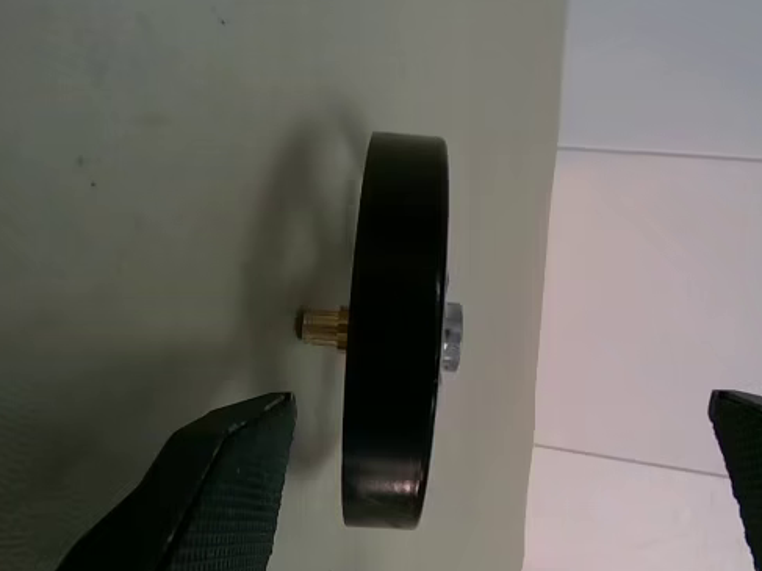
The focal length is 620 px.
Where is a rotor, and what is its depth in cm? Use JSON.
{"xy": [396, 330], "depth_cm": 10.8}
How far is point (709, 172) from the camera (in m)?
0.615
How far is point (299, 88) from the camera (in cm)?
13.4
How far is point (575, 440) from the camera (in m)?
0.819
